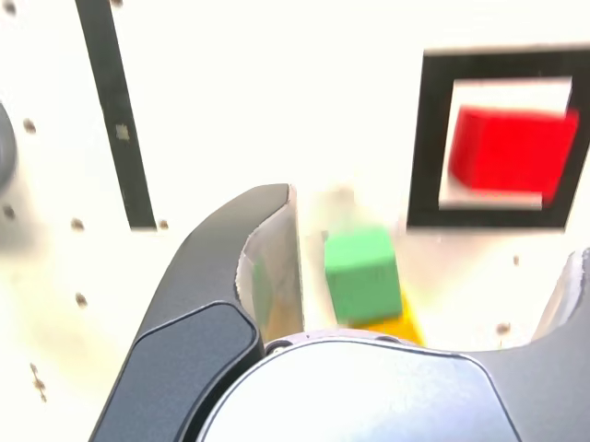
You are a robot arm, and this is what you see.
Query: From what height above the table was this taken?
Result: 21.9cm
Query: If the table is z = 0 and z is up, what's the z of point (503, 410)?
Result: 18.0cm
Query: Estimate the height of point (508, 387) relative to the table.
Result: 17.7cm
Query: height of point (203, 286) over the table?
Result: 15.4cm
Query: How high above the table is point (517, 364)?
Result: 17.3cm
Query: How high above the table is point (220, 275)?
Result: 15.1cm
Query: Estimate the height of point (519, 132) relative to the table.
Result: 3.9cm
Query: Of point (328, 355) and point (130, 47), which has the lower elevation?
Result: point (130, 47)
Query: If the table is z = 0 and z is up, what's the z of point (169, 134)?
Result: 0.0cm
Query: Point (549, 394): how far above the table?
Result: 17.7cm
